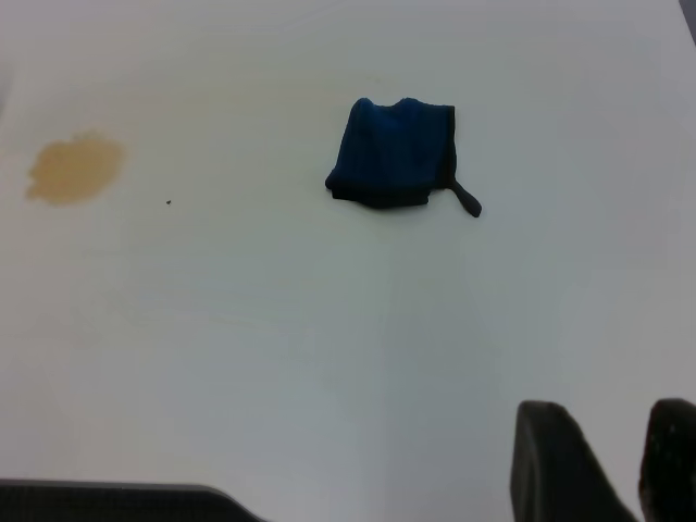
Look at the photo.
Measured from the camera, pixel x=50, y=377 is 500mm away.
From where the picture was taken, pixel x=497, y=227 is about 572mm away.
Of the tea stain located at x=74, y=168 and pixel x=460, y=384, the camera is closer to pixel x=460, y=384.
The camera depth at the blue rag located at x=393, y=166 is 590mm.
Straight-line distance, the blue rag located at x=393, y=166 to the tea stain located at x=74, y=168: 291mm.
Pixel x=547, y=49 is at a depth of 693mm.
The z-distance from the camera to pixel x=564, y=344 is 513mm.
